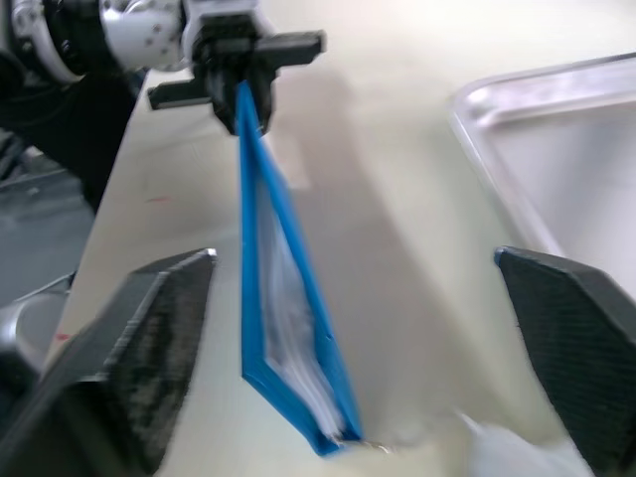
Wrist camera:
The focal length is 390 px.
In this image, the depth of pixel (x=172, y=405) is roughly 2.8 inches.
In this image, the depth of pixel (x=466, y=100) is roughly 11.2 inches.
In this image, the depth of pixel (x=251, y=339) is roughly 5.1 inches.
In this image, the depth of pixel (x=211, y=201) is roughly 10.9 inches.
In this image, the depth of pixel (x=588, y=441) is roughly 2.7 inches.
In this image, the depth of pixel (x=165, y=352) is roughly 2.7 inches.
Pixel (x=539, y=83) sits 11.0 inches from the camera.
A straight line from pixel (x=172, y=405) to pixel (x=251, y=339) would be 2.3 inches long.
